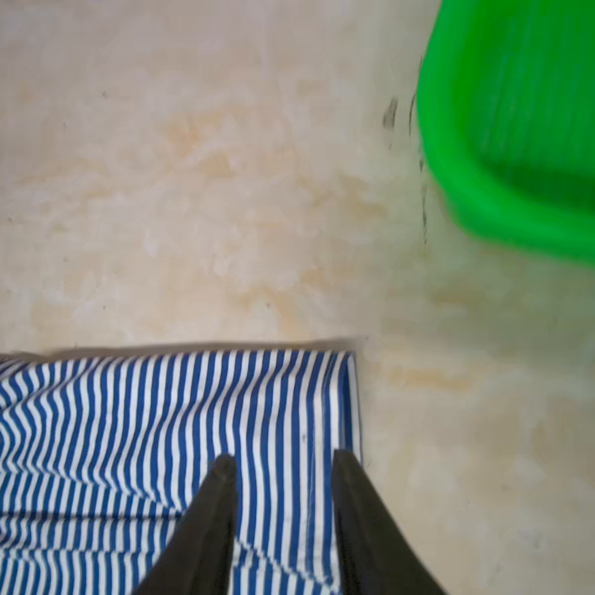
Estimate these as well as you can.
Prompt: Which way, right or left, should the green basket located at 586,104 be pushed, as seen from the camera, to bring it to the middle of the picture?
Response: left

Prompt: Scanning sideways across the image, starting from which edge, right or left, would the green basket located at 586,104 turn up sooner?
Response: right

